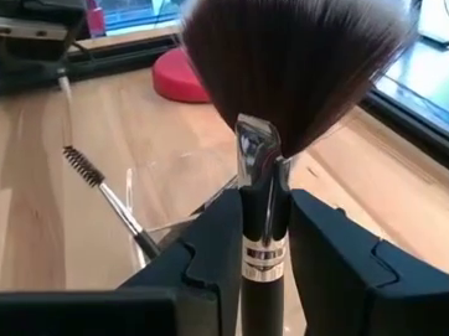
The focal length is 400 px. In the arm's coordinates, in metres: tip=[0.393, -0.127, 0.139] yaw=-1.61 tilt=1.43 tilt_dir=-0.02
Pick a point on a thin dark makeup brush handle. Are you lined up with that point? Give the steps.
Thin dark makeup brush handle: at (262, 295)
Going straight down, the gripper lands at: (271, 204)
Error right in the image: about -0.004 m
Error up in the image: about -0.013 m
Image right, in the arm's axes = (cos(yaw), sin(yaw)) = (cos(-1.61), sin(-1.61)) = (-0.039, -0.999)
Image up, in the arm's axes = (-sin(yaw), cos(yaw)) = (0.999, -0.039)
Move = error right * image right + error up * image up = -0.004 * (-0.039, -0.999) + (-0.013) * (0.999, -0.039) = (-0.013, 0.005) m
New position = tip + move = (0.393, -0.127) + (-0.013, 0.005) = (0.380, -0.122) m
Distance to move = sqrt((-0.013)^2 + 0.005^2) = 0.014 m
Lined up (within 0.02 m)? 0.014 < 0.02, so yes
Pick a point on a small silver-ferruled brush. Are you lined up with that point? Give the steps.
Small silver-ferruled brush: at (132, 223)
Going straight down, the gripper lands at: (271, 204)
Error right in the image: about -0.064 m
Error up in the image: about 0.063 m, ignoring height (the point only appears below the landing spot because of the viewpoint)
Image right, in the arm's axes = (cos(yaw), sin(yaw)) = (cos(-1.61), sin(-1.61)) = (-0.039, -0.999)
Image up, in the arm's axes = (-sin(yaw), cos(yaw)) = (0.999, -0.039)
Move = error right * image right + error up * image up = -0.064 * (-0.039, -0.999) + 0.063 * (0.999, -0.039) = (0.065, 0.061) m
New position = tip + move = (0.393, -0.127) + (0.065, 0.061) = (0.458, -0.066) m
Distance to move = sqrt(0.065^2 + 0.061^2) = 0.089 m
Lined up (within 0.02 m)? 0.089 >= 0.02, so no
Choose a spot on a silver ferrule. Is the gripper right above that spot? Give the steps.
Silver ferrule: at (113, 198)
Going straight down, the gripper lands at: (271, 204)
Error right in the image: about -0.073 m
Error up in the image: about 0.068 m
Image right, in the arm's axes = (cos(yaw), sin(yaw)) = (cos(-1.61), sin(-1.61)) = (-0.039, -0.999)
Image up, in the arm's axes = (-sin(yaw), cos(yaw)) = (0.999, -0.039)
Move = error right * image right + error up * image up = -0.073 * (-0.039, -0.999) + 0.068 * (0.999, -0.039) = (0.071, 0.070) m
New position = tip + move = (0.393, -0.127) + (0.071, 0.070) = (0.464, -0.057) m
Distance to move = sqrt(0.071^2 + 0.070^2) = 0.100 m
Lined up (within 0.02 m)? 0.100 >= 0.02, so no
